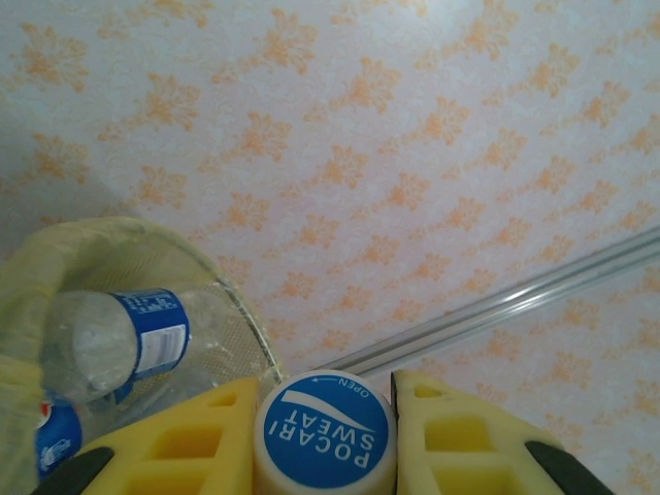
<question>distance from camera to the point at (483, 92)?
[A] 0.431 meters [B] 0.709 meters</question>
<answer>A</answer>
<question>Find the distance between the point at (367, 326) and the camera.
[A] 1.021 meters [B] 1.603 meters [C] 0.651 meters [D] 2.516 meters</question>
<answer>C</answer>
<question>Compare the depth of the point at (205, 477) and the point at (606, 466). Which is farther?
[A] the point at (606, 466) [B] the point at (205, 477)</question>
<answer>A</answer>
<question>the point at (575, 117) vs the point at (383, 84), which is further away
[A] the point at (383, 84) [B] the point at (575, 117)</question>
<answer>B</answer>
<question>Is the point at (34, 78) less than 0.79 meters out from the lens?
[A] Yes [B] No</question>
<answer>A</answer>
